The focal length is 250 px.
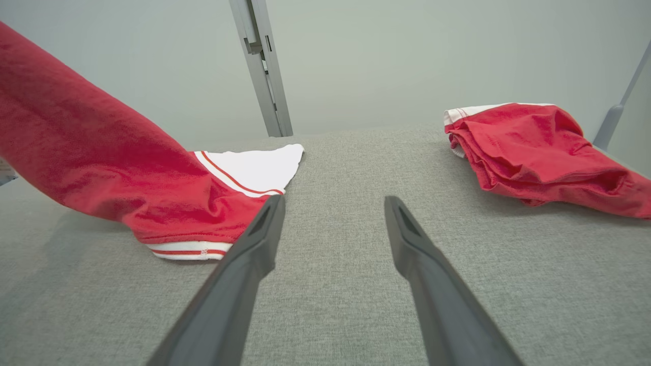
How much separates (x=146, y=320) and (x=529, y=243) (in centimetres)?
30.5

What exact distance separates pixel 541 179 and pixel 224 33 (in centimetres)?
67.9

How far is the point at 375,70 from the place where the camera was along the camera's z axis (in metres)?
0.64

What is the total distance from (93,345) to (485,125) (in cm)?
39.5

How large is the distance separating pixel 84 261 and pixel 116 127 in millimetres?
137

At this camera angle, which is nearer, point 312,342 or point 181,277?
point 312,342

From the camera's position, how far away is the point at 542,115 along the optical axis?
0.843 ft

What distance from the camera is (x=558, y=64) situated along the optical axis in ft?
2.02

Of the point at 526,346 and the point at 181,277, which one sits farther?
the point at 181,277

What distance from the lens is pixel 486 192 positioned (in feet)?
0.82

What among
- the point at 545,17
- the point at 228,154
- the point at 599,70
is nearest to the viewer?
the point at 228,154

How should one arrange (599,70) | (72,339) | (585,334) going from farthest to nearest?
(599,70) → (72,339) → (585,334)

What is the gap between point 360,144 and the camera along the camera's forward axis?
368mm

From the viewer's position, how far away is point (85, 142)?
0.22 metres

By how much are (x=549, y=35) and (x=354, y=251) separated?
75.7 centimetres

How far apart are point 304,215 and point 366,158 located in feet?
0.41

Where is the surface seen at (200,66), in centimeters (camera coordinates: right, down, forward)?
(-32.1, -30.0, 63.9)

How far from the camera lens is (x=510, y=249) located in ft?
0.65

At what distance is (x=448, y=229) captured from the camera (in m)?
0.22

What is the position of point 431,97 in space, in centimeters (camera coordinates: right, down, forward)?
(28.7, -22.9, 67.5)

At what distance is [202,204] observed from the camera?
234 millimetres

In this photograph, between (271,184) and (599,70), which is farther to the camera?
(599,70)

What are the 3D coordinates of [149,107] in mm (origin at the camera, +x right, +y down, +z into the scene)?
(-502, -215, 704)
